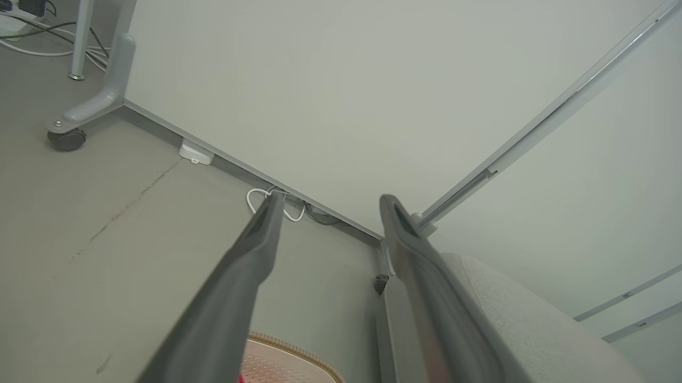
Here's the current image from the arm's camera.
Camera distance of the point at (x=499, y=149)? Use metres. About 0.748 m
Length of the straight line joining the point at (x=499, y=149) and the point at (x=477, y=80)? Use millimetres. About 225 mm
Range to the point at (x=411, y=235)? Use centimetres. About 8.0 cm
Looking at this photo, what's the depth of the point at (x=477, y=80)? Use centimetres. About 64.0 cm
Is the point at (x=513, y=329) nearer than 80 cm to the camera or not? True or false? True
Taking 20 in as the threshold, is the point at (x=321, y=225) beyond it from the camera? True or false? True
